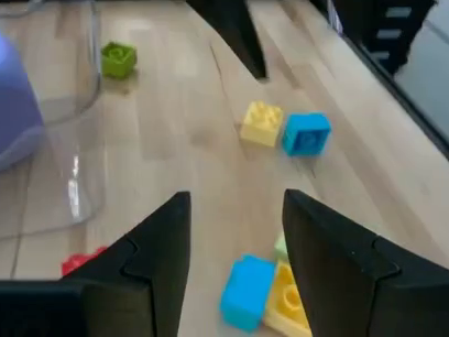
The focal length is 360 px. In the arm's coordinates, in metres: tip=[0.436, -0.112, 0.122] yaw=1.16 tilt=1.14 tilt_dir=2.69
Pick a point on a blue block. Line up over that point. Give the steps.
Blue block: at (243, 300)
Going straight down, the gripper lands: below the image
Error right in the image ≈ 0.019 m
Error up in the image ≈ 0.012 m
Image right, in the arm's axes = (cos(yaw), sin(yaw)) = (cos(1.16), sin(1.16)) = (0.399, 0.917)
Image up, in the arm's axes = (-sin(yaw), cos(yaw)) = (-0.917, 0.399)
Move = error right * image right + error up * image up = 0.019 * (0.399, 0.917) + 0.012 * (-0.917, 0.399) = (-0.003, 0.022) m
Target = tip + move = (0.436, -0.112) + (-0.003, 0.022) = (0.433, -0.090) m
Length of the move = sqrt((-0.003)^2 + 0.022^2) = 0.022 m
Lined up already (within 0.02 m)? 0.022 >= 0.02, so no
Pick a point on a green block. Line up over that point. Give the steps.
Green block: at (119, 55)
Going straight down, the gripper lands: below the image
Error right in the image ≈ -0.092 m
Error up in the image ≈ 0.257 m
Image right, in the arm's axes = (cos(yaw), sin(yaw)) = (cos(1.16), sin(1.16)) = (0.399, 0.917)
Image up, in the arm's axes = (-sin(yaw), cos(yaw)) = (-0.917, 0.399)
Move = error right * image right + error up * image up = -0.092 * (0.399, 0.917) + 0.257 * (-0.917, 0.399) = (-0.272, 0.018) m
Target = tip + move = (0.436, -0.112) + (-0.272, 0.018) = (0.164, -0.094) m
Length of the move = sqrt((-0.272)^2 + 0.018^2) = 0.273 m
Lined up already (within 0.02 m)? 0.273 >= 0.02, so no
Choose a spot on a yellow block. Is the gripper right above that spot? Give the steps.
Yellow block: at (261, 127)
Going straight down, the gripper lands: below the image
Error right in the image ≈ 0.046 m
Error up in the image ≈ 0.164 m
Image right, in the arm's axes = (cos(yaw), sin(yaw)) = (cos(1.16), sin(1.16)) = (0.399, 0.917)
Image up, in the arm's axes = (-sin(yaw), cos(yaw)) = (-0.917, 0.399)
Move = error right * image right + error up * image up = 0.046 * (0.399, 0.917) + 0.164 * (-0.917, 0.399) = (-0.132, 0.108) m
Target = tip + move = (0.436, -0.112) + (-0.132, 0.108) = (0.304, -0.004) m
Length of the move = sqrt((-0.132)^2 + 0.108^2) = 0.171 m
Lined up (within 0.02 m)? 0.171 >= 0.02, so no
